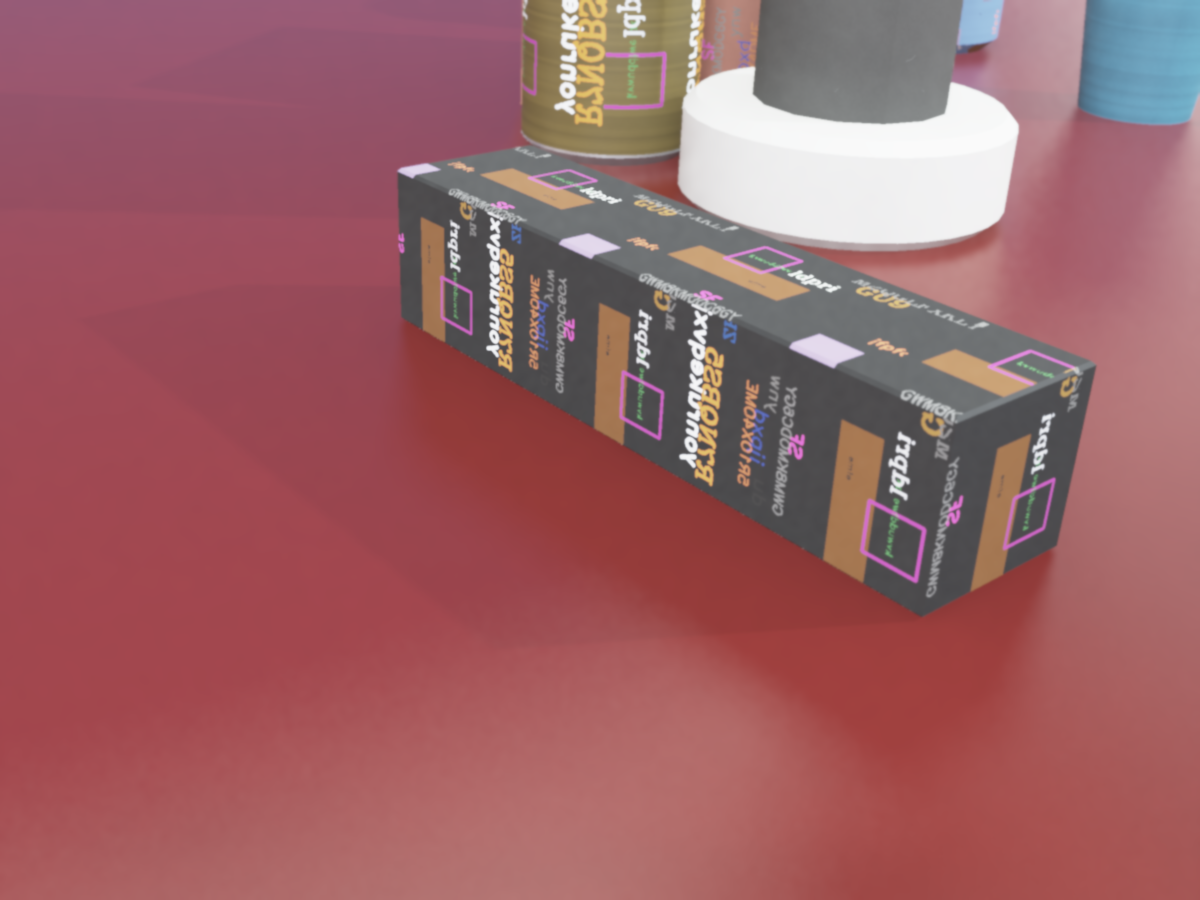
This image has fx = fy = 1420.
<question>Which one's further back, the box at column 753, row 368 or point column 1154, row 80?</question>
<answer>point column 1154, row 80</answer>
<question>Who's farther from the camera here, point column 926, row 239 or point column 1191, row 356?</question>
<answer>point column 926, row 239</answer>
<question>depth from camera for point column 1133, row 427
(in cm) Number only.</question>
<answer>34.0</answer>
